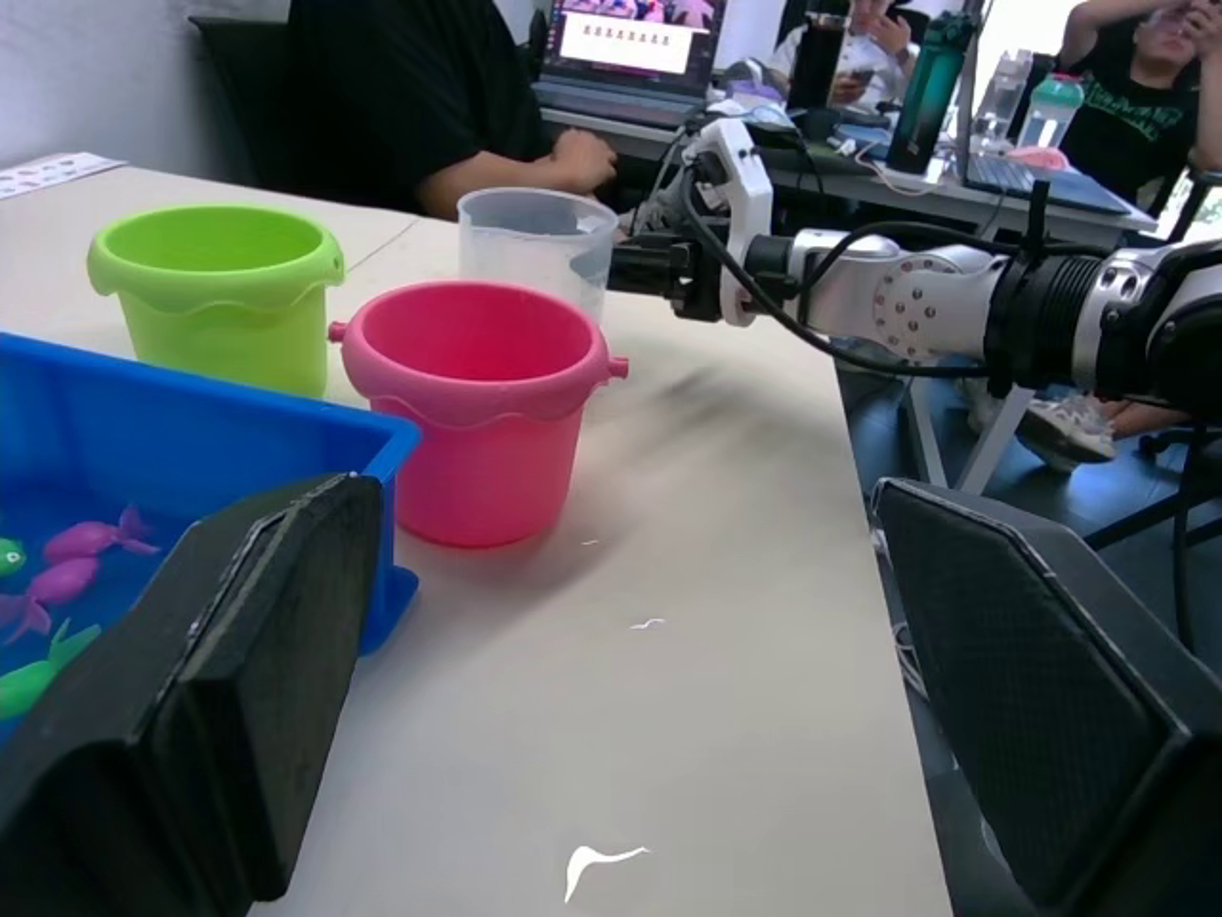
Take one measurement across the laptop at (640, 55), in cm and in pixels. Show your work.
Actual size ≈ 31.0 cm
Opposite edges: (549, 39), (713, 68)
Size in pixels = √((713 − 549)² + (68 − 39)²) = 167 px
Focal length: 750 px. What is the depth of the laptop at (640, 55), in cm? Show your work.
Distance from the camera = focal length × actual size / size in pixels = 750 × 31.0 / 167 = 139.2 cm
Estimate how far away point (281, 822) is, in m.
0.067
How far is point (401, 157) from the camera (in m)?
0.915
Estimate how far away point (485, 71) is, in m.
1.015
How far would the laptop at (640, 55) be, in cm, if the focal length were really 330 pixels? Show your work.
Distance from the camera = focal length × actual size / size in pixels = 330 × 31.0 / 167 = 61.3 cm
